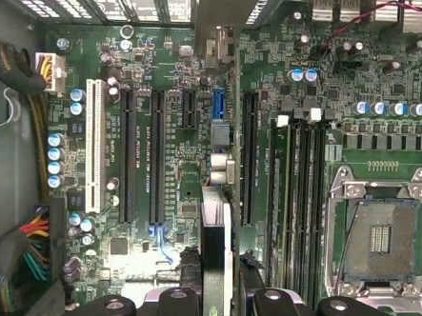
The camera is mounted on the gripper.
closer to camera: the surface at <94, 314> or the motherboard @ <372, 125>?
The surface at <94, 314>.
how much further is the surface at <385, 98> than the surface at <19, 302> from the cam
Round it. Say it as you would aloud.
Seven centimetres.
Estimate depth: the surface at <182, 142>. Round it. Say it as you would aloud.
Twenty-six centimetres.
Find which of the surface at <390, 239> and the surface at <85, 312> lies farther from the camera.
The surface at <390, 239>.
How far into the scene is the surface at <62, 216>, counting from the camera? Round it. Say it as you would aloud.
Twenty-five centimetres.
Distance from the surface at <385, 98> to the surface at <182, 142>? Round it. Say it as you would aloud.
Fourteen centimetres.
